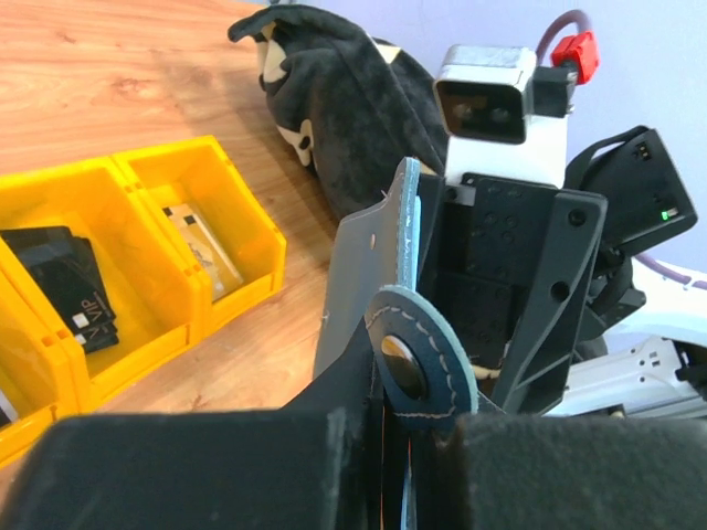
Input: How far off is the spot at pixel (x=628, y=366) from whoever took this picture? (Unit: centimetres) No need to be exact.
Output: Close to 50 centimetres.
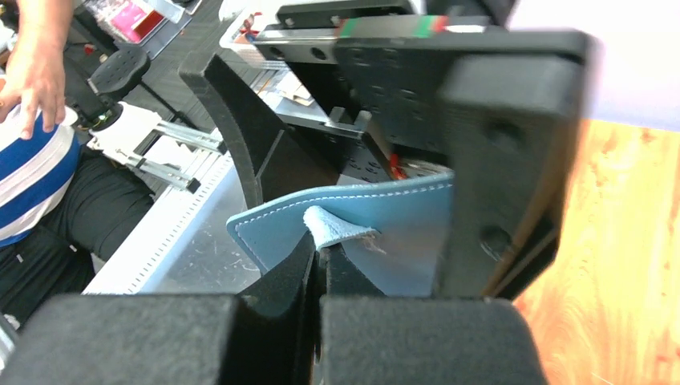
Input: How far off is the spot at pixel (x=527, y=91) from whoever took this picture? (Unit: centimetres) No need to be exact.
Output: Close to 6 centimetres.
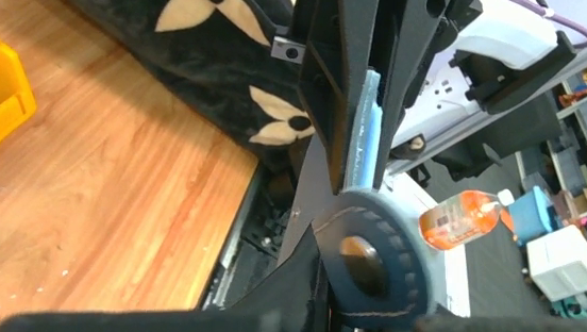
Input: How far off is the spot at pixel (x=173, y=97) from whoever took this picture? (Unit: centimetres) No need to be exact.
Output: Close to 68 centimetres.
